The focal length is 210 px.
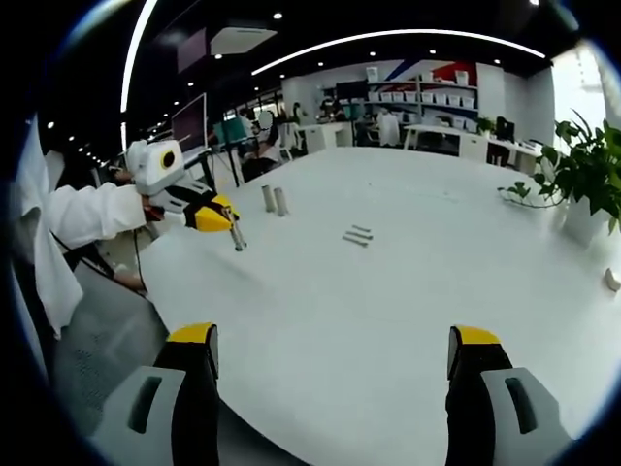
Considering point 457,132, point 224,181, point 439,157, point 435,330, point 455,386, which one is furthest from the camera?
point 457,132

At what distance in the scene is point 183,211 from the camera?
0.216 m

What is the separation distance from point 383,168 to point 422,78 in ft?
16.830

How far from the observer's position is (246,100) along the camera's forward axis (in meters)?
1.604

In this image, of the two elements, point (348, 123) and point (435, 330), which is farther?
point (348, 123)

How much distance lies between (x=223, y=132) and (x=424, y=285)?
80.01 inches

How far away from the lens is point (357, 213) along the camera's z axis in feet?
1.446

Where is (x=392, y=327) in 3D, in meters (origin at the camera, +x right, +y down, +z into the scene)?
(0.079, 0.102, 0.208)

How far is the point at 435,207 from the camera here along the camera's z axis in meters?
0.424

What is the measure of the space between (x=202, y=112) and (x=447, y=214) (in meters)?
0.897

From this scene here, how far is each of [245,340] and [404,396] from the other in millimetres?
187

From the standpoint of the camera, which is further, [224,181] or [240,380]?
[224,181]

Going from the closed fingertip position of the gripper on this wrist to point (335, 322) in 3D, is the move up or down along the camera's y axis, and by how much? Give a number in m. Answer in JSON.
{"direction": "down", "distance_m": 0.038}

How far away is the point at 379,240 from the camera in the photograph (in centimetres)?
34.8

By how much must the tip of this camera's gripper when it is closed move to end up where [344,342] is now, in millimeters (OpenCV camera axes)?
(20, 52, 78)

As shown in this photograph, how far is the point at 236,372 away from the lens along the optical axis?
0.583 feet

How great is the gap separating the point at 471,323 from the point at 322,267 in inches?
8.91

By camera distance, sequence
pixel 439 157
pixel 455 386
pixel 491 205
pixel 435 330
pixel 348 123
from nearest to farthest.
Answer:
pixel 455 386 < pixel 435 330 < pixel 491 205 < pixel 439 157 < pixel 348 123

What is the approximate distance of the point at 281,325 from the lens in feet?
0.755

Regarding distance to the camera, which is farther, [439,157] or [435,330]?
[439,157]

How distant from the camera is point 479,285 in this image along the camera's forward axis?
226 mm

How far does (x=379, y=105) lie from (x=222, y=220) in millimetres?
5794

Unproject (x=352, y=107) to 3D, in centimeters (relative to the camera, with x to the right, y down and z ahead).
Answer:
(58.6, -257.8, 345.9)

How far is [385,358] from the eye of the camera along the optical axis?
0.587 ft

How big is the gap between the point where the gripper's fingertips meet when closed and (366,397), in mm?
98

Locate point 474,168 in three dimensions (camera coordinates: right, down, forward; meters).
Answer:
(0.667, -0.304, 0.686)

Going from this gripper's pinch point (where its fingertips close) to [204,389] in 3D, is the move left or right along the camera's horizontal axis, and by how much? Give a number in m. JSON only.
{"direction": "left", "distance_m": 0.042}
